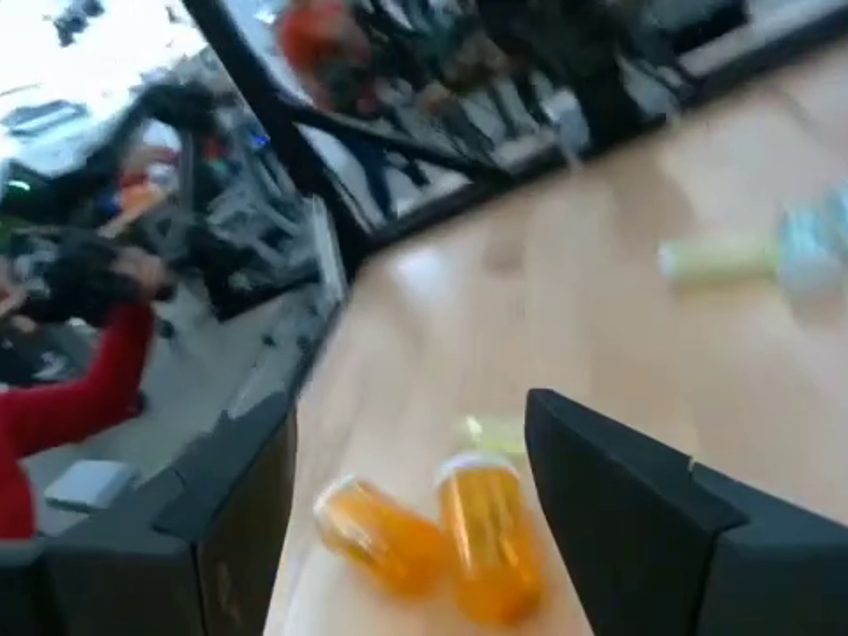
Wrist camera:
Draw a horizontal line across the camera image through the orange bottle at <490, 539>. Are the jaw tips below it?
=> No.
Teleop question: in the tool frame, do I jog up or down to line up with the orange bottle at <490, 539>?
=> You'd move down.
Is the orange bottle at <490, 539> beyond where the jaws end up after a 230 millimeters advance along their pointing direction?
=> No
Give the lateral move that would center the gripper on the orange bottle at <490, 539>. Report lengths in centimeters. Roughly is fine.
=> Something like 4 centimeters to the right.
